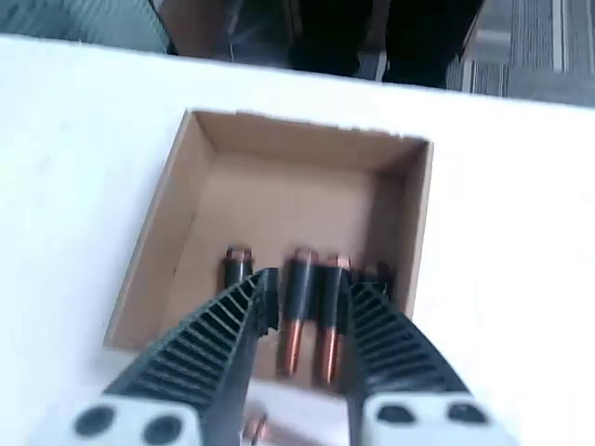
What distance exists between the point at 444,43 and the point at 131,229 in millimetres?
712

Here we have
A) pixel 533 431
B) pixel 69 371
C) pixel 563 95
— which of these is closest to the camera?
pixel 533 431

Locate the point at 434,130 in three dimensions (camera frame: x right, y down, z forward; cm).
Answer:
(9.2, -6.7, 30.2)

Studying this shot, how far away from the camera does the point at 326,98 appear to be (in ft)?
1.051

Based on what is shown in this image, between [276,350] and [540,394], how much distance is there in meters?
0.152

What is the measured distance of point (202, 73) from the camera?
33.9cm

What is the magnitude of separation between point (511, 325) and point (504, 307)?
0.011m

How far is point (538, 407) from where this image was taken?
0.234m

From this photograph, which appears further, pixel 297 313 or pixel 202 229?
pixel 202 229

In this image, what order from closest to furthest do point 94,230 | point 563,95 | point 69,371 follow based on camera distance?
point 69,371, point 94,230, point 563,95

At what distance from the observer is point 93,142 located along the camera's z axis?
0.324 meters

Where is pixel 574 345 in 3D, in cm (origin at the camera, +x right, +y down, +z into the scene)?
(15.6, 7.1, 24.4)

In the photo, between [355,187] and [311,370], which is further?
[355,187]

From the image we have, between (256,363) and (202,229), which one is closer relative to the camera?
(256,363)

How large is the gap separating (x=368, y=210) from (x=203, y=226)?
0.373 ft

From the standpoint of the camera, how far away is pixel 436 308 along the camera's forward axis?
258mm

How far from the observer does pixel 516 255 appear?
26.5cm

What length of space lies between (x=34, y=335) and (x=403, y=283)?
237 mm

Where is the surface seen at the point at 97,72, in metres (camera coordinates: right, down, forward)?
(-0.173, -0.125, 0.349)

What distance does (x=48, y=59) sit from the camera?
1.181 feet

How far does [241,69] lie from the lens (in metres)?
0.337

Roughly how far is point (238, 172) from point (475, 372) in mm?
200

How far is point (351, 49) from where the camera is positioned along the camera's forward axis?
94.1 cm
